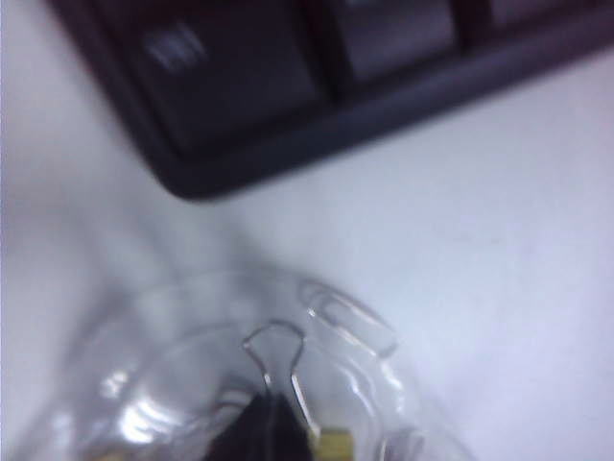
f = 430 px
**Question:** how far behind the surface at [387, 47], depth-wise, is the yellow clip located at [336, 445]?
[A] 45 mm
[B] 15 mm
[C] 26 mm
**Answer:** A

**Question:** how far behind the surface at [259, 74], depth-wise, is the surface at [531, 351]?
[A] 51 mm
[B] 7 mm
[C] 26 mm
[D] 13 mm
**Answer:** A

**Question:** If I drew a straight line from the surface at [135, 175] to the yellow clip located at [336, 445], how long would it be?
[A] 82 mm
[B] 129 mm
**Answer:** A

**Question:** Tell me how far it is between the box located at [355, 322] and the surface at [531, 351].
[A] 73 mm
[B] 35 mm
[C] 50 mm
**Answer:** C

